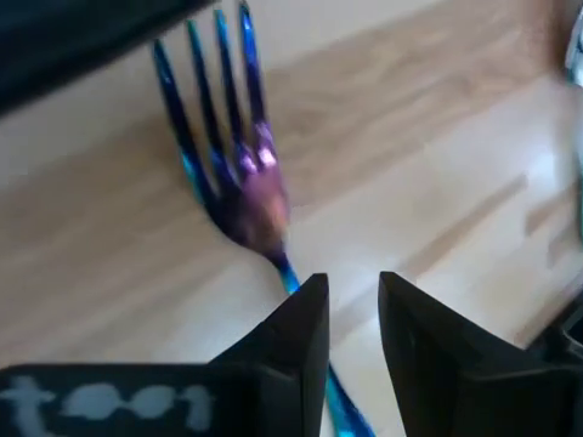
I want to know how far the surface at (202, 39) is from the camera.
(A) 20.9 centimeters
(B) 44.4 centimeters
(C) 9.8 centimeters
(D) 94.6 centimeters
C
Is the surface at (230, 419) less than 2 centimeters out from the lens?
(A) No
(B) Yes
A
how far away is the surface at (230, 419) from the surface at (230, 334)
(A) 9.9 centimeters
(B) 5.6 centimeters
A
